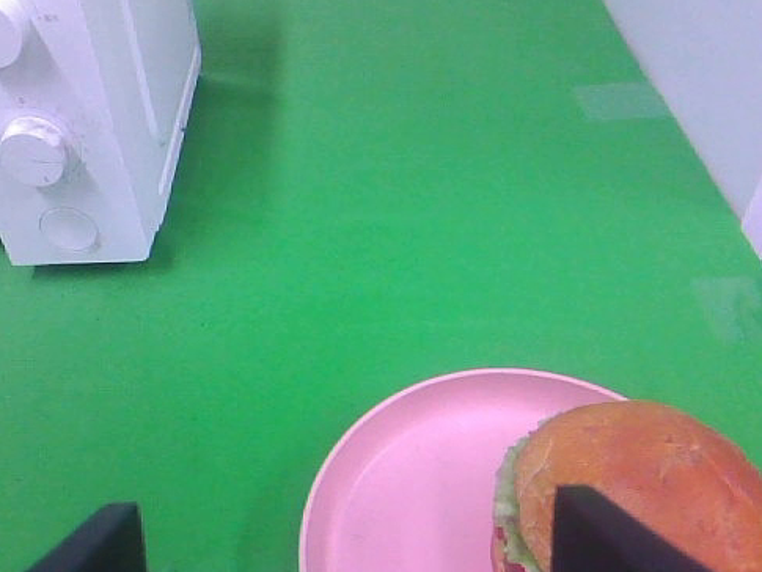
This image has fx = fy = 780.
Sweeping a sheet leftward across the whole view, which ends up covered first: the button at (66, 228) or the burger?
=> the burger
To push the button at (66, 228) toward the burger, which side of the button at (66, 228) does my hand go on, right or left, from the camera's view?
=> left
